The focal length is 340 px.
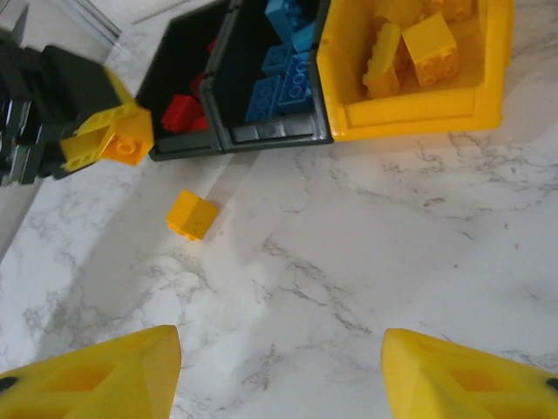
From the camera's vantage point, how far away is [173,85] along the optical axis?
43.0 cm

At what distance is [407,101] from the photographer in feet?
0.809

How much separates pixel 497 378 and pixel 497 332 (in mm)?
165

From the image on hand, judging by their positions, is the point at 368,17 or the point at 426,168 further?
the point at 368,17

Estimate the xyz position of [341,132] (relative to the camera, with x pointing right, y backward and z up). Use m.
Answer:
(0.051, -0.279, 0.065)

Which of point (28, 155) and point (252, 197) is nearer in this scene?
point (28, 155)

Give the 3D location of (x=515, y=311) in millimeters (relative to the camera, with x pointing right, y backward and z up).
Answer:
(141, -203, -59)

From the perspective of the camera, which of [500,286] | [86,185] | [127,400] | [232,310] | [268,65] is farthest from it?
[86,185]

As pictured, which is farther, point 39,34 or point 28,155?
point 39,34

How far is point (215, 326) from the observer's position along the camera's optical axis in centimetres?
30.9

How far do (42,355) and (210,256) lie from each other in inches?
10.90

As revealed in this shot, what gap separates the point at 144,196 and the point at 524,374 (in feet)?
1.472

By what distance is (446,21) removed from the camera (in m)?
0.307

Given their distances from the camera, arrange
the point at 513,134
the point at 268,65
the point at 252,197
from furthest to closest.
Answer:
the point at 268,65 > the point at 252,197 > the point at 513,134

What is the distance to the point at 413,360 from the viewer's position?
72mm

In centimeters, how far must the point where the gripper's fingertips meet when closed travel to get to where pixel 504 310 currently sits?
17.8

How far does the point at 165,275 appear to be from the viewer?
1.216 feet

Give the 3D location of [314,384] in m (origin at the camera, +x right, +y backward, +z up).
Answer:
(0.025, -0.245, -0.124)

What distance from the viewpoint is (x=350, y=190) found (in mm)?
294

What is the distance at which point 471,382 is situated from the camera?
0.071m

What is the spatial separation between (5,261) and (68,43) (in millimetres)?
473

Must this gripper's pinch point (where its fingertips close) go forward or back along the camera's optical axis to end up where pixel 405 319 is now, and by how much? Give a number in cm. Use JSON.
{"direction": "forward", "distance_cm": 13.9}

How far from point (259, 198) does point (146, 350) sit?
0.896ft

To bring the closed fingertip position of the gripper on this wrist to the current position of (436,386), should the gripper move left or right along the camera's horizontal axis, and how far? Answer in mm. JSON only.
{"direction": "right", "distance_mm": 28}

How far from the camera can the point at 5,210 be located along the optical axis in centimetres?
64.4

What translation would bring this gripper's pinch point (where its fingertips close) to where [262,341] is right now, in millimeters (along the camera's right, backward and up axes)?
(-14, -186, -69)
